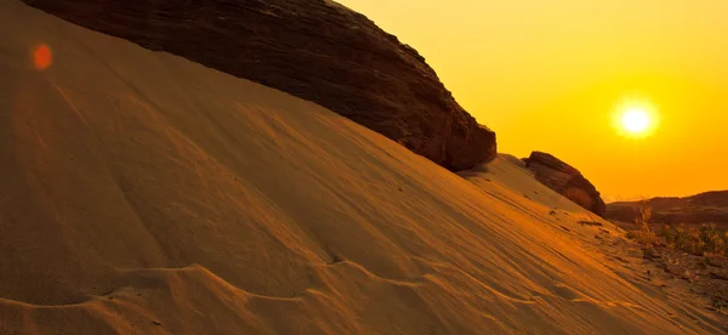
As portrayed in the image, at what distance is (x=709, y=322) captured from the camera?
4441mm

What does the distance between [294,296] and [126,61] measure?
3.47 m

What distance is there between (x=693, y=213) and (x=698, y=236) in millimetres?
13542

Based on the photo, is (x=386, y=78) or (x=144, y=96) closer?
(x=144, y=96)

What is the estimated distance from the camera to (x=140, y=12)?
577 centimetres

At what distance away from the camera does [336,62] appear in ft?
25.6

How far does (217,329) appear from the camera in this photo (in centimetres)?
205

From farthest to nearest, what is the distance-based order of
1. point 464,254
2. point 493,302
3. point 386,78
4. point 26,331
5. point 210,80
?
point 386,78
point 210,80
point 464,254
point 493,302
point 26,331

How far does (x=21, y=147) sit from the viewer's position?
2764 millimetres

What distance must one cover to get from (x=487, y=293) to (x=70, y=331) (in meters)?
2.33

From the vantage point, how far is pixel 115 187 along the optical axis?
2.80 metres

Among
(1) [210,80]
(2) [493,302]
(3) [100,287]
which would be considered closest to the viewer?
(3) [100,287]

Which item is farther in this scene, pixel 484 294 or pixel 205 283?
pixel 484 294

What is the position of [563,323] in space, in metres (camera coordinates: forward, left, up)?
(3.21, -1.25, -0.98)

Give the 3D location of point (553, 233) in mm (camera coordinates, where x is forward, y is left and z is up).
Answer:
(7023, -2609, -908)

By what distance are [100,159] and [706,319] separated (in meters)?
5.01

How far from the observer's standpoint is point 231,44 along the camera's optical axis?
6504mm

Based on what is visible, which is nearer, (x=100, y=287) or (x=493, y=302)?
(x=100, y=287)

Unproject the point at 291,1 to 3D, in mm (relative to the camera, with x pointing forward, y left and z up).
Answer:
(7562, 1068, 2450)

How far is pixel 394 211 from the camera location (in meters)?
4.20

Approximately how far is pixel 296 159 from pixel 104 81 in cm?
164

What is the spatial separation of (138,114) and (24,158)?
1127 millimetres

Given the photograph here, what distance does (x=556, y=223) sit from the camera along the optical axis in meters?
8.44
